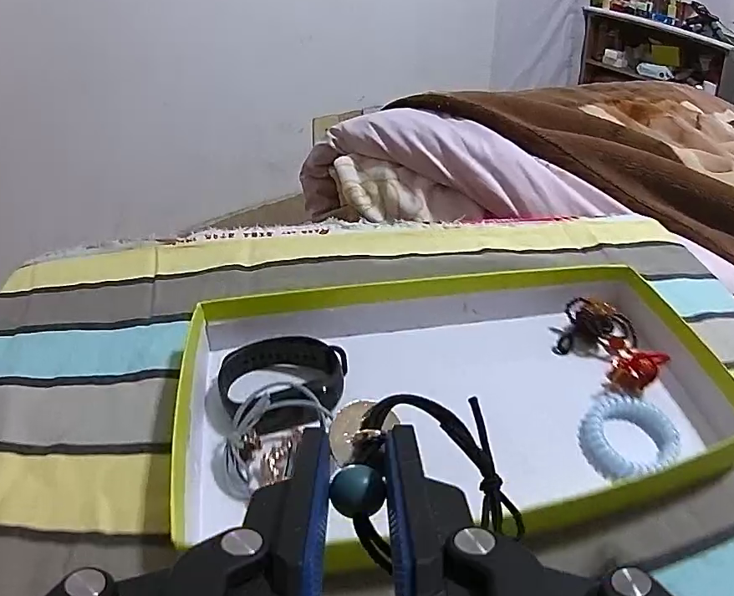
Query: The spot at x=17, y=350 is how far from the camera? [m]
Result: About 0.278 m.
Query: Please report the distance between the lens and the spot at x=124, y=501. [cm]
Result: Looks like 20.1 cm.
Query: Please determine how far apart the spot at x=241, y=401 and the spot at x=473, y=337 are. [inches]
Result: It comes to 5.5 in.
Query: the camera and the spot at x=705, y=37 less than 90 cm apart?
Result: no
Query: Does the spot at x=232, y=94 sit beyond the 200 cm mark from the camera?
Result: no
